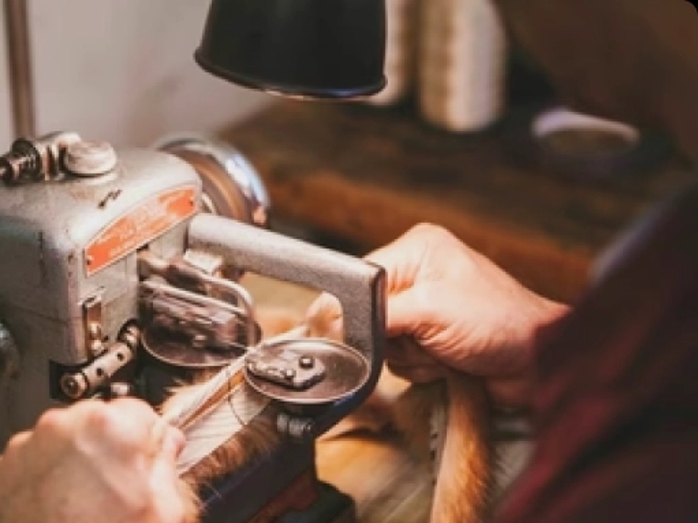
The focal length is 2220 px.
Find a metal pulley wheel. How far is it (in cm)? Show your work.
Position in the image: (221, 178)
Edges: (175, 134), (267, 220)
Size in pixels = sqrt((267 - 175)^2 + (220 - 134)^2) = 126 px
Real size: about 7.7 cm
Distance = focal length * real size / size in pixels = 2220 * 7.7 / 126 = 135.7 cm
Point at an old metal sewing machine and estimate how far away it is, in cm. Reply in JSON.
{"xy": [120, 321], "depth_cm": 122.1}
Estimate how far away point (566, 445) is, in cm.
100.8
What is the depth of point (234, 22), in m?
1.221
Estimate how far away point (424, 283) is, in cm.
131.3
